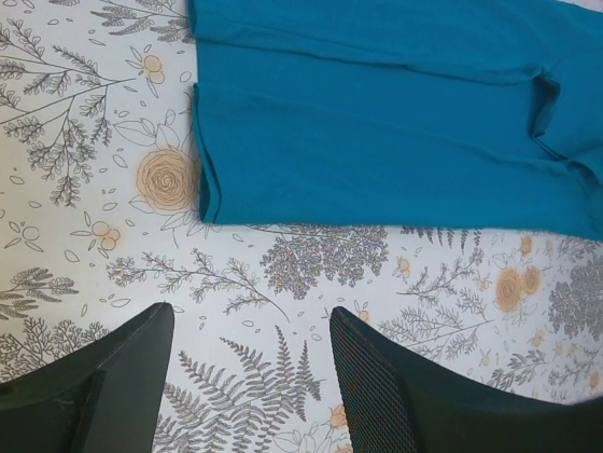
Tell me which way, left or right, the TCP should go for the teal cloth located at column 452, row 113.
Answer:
right
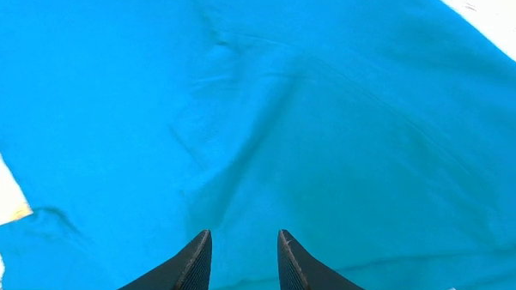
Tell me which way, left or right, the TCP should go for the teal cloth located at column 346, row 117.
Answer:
right
